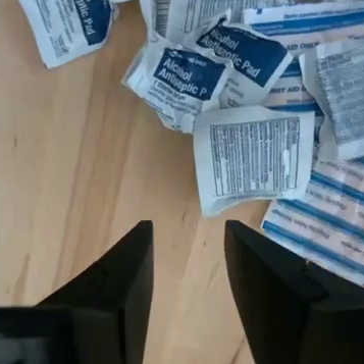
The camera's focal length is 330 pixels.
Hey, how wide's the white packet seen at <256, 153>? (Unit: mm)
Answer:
52
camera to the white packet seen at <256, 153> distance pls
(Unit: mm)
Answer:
148
